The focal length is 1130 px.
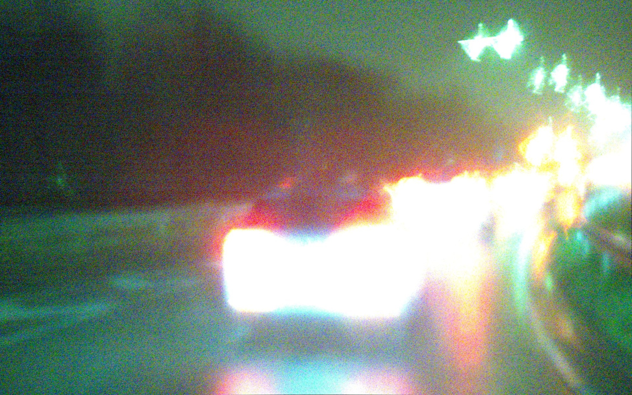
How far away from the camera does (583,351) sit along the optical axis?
32.5 feet

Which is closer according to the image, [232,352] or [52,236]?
[232,352]

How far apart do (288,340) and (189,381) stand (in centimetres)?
141

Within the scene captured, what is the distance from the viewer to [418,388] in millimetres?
8327

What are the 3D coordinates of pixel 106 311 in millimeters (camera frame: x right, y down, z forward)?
(-2430, 1376, 13239)

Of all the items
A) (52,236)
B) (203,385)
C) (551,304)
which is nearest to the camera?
(203,385)

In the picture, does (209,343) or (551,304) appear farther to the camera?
(551,304)

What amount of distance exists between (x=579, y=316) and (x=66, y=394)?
625cm

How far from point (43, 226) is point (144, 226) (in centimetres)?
511

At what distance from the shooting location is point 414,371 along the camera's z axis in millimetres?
9057

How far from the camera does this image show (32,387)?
8341 mm

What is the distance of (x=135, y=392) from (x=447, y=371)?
101 inches

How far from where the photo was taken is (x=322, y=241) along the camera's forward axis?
31.9 feet

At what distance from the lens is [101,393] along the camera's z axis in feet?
26.6

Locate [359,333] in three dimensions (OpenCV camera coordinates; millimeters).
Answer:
(390, 1188, 9642)

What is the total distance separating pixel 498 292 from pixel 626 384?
6632 millimetres

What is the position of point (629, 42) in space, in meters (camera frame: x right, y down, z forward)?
(16.37, -7.79, 58.41)

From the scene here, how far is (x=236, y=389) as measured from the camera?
8.28 m

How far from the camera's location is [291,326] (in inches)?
382

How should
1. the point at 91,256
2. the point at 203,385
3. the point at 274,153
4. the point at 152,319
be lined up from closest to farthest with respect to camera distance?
the point at 203,385
the point at 274,153
the point at 152,319
the point at 91,256

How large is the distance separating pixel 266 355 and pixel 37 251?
15.2m

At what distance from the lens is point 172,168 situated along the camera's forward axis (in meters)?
62.7

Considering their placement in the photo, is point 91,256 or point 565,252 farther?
point 91,256
